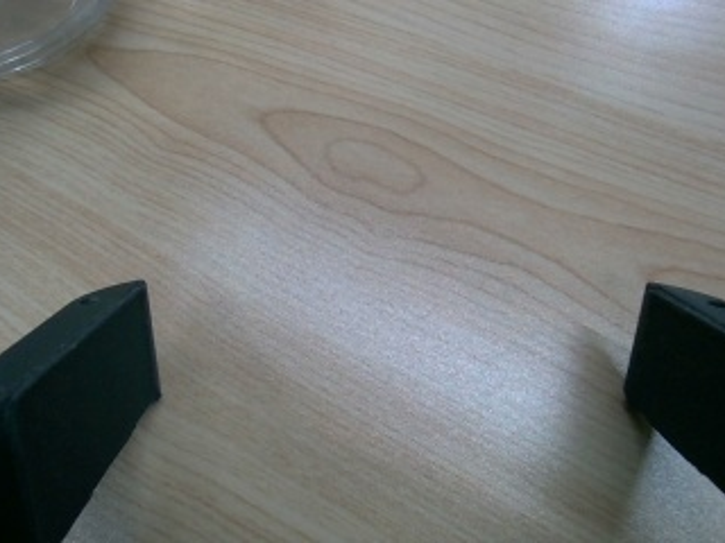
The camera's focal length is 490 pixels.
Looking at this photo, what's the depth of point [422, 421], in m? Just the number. 0.096
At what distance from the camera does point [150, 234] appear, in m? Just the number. 0.112
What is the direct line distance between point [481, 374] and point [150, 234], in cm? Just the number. 7.9
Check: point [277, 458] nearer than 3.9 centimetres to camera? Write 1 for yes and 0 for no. 0
